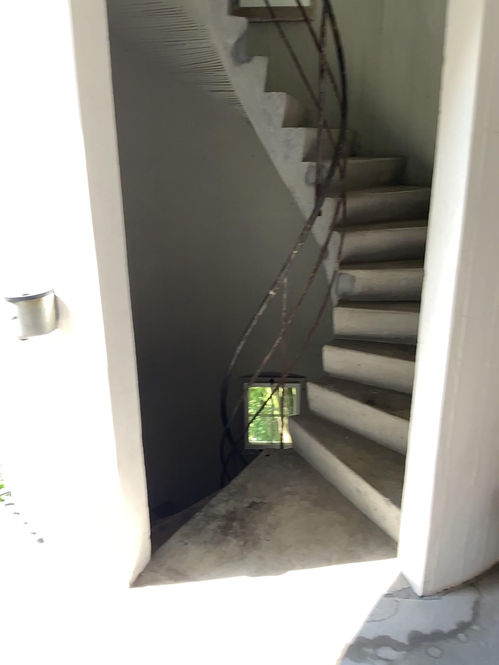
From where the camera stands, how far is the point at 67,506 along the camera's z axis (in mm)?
2148

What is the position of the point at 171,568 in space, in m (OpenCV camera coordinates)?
(-0.30, 0.96, 2.18)

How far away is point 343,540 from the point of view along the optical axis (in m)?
2.34

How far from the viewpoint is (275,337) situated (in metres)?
4.67

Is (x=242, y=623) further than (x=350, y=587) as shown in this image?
No

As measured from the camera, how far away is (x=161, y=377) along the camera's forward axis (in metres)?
4.43

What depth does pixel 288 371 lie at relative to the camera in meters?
4.70

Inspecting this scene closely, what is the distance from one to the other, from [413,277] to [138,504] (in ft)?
6.36

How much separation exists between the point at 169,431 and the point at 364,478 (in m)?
2.45

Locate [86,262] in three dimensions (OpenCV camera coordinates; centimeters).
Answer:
(-50, -19, 172)

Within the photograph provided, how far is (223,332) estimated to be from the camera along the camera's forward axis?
462cm

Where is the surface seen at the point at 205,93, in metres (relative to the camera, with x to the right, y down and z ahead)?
(-0.29, -1.56, 3.72)

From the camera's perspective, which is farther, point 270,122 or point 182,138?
point 182,138

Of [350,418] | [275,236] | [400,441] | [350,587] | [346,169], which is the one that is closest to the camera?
[350,587]

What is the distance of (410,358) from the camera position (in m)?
2.85

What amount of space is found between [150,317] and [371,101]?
7.41ft

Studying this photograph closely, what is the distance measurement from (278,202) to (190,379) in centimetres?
161

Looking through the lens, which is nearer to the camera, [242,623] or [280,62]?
[242,623]

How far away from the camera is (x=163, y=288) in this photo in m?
4.28

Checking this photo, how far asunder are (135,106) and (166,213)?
766 mm

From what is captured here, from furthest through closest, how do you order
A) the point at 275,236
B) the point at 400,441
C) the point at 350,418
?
the point at 275,236 > the point at 350,418 > the point at 400,441

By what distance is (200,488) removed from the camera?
4.88 metres

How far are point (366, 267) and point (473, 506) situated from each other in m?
1.53
